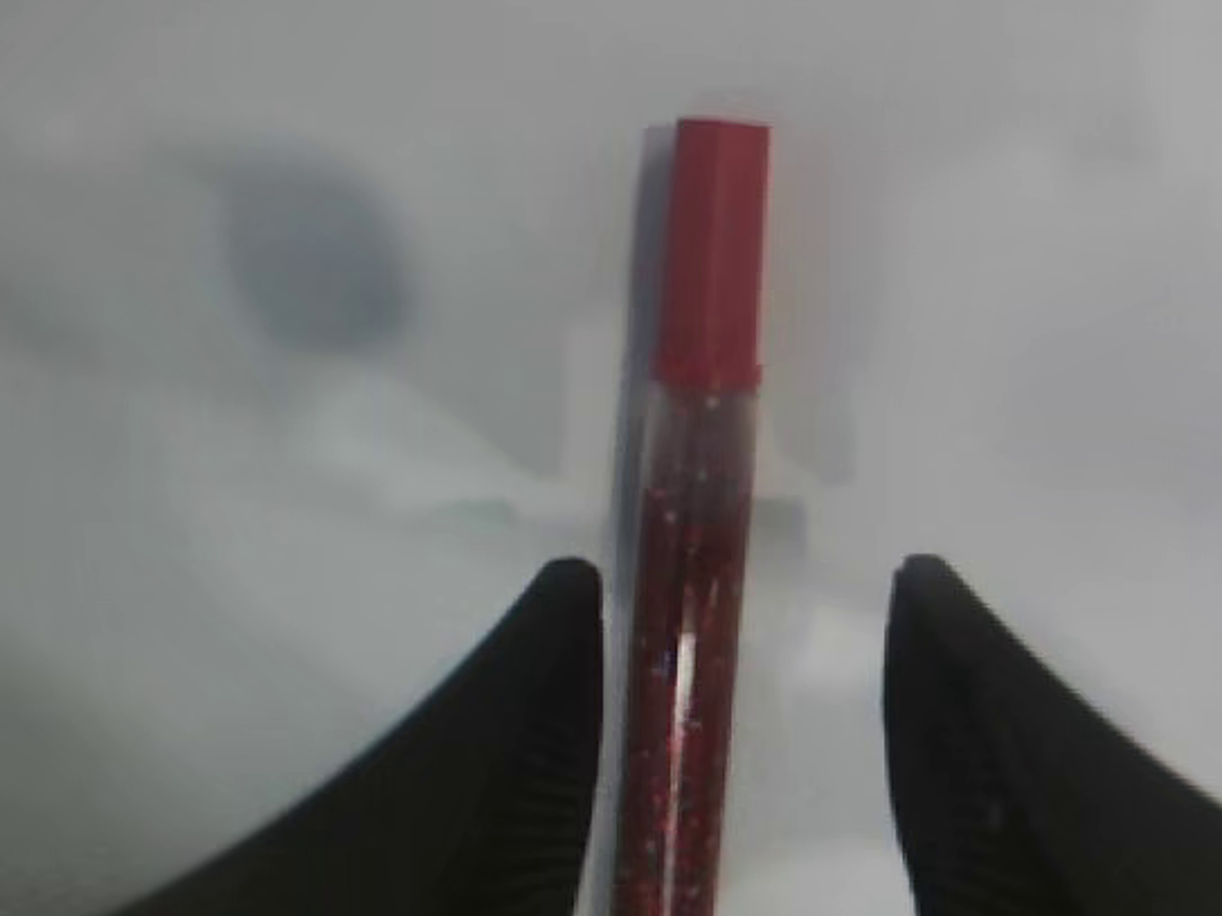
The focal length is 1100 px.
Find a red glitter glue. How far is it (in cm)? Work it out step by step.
Position in the image: (703, 518)
Endpoints: (642, 518), (748, 527)
Apparent span = sqrt((748 - 642)**2 + (527 - 518)**2) = 106 px
True span ~ 1.4 cm
Depth = focal length * true span / apparent span = 1100 * 1.4 / 106 = 14.5 cm
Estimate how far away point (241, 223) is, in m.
0.148
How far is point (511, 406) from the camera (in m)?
0.149
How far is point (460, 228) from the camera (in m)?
0.147
